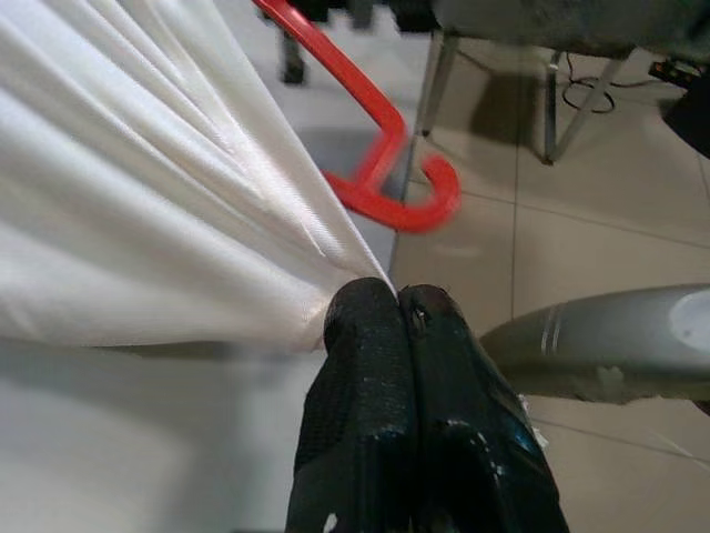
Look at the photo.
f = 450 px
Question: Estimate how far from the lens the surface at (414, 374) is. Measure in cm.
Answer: 6.7 cm

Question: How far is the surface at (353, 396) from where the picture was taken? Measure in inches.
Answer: 2.4 in

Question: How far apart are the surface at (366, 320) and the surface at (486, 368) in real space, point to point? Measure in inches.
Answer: 0.8 in

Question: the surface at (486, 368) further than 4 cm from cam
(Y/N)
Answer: Y

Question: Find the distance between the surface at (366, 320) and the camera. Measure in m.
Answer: 0.076 m

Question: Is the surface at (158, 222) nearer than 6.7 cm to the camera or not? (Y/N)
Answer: N

